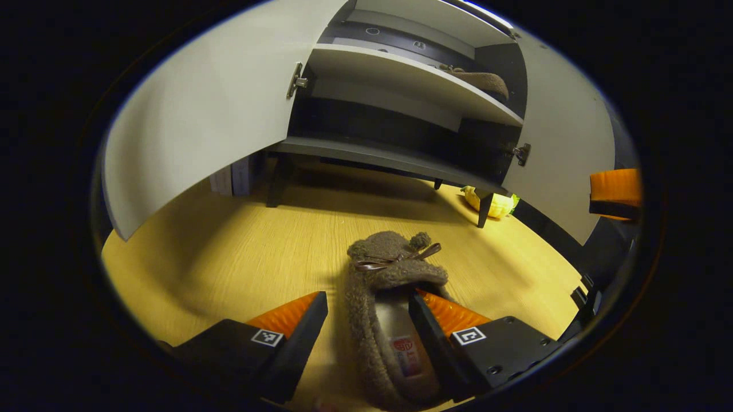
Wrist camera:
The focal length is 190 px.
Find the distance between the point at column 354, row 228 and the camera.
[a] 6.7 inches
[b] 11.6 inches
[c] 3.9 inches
b
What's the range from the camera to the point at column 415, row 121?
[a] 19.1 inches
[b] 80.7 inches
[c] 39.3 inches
a
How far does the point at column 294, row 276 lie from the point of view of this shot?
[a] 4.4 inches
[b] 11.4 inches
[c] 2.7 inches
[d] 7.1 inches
d
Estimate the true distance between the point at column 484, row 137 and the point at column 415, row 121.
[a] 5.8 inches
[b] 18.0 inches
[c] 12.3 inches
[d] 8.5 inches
d
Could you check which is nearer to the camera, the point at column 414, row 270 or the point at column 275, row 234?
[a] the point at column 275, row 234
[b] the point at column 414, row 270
b
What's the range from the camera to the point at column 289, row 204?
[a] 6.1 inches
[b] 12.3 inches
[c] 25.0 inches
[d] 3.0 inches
b
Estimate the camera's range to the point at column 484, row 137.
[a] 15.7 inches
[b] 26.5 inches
a
